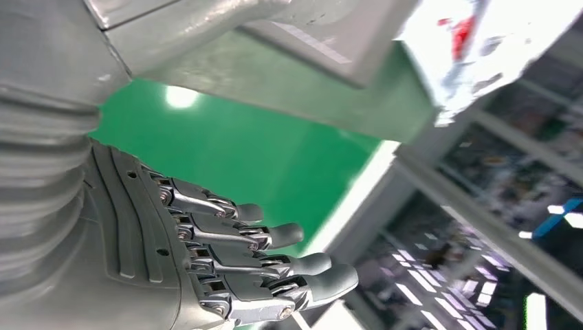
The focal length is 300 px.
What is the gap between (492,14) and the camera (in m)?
0.30

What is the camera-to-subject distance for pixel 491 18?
305mm

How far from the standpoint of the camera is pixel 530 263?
1.84 meters

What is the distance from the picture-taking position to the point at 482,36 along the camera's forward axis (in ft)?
1.04
